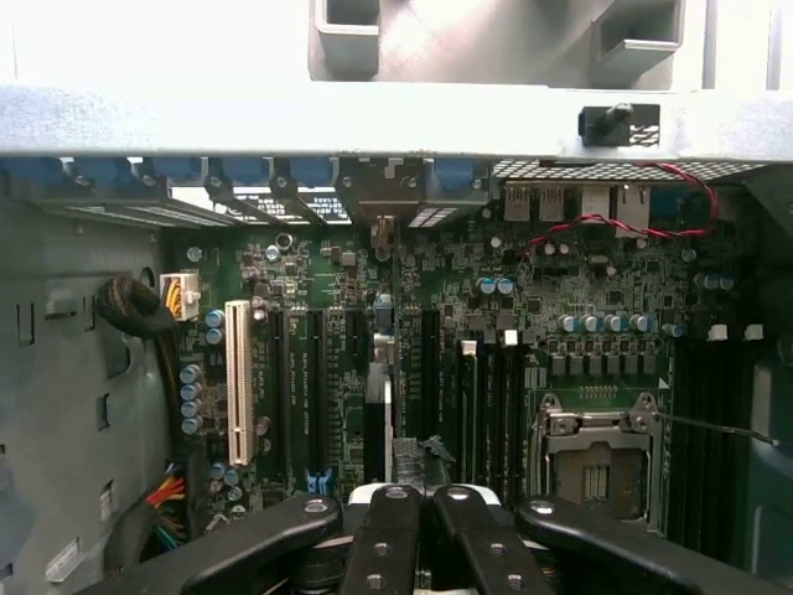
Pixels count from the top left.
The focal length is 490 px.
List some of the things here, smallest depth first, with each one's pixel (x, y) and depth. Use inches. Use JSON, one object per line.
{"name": "blue plastic latch", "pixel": [117, 171], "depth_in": 5.5}
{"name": "blue plastic latch", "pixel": [181, 170], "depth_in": 5.5}
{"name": "blue plastic latch", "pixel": [245, 171], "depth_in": 5.6}
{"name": "blue plastic latch", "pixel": [41, 170], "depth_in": 5.6}
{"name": "blue plastic latch", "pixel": [307, 171], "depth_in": 5.6}
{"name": "blue plastic latch", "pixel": [451, 174], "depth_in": 5.7}
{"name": "white expansion slot", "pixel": [237, 314], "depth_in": 9.9}
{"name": "blue silver capacitor", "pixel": [214, 319], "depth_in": 10.1}
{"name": "blue silver capacitor", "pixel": [213, 336], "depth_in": 10.1}
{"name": "blue silver capacitor", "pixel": [190, 425], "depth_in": 10.1}
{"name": "blue silver capacitor", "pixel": [190, 392], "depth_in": 10.2}
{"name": "blue silver capacitor", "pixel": [191, 373], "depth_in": 10.2}
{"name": "blue silver capacitor", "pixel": [190, 408], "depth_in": 10.2}
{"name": "blue silver capacitor", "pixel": [504, 286], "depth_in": 10.2}
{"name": "black memory slot", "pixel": [278, 321], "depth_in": 10.2}
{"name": "blue silver capacitor", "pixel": [217, 470], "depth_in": 10.3}
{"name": "black memory slot", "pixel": [356, 321], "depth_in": 10.3}
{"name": "blue silver capacitor", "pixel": [231, 477], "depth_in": 10.3}
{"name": "black memory slot", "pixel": [430, 319], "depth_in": 10.4}
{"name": "black memory slot", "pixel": [317, 376], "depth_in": 10.5}

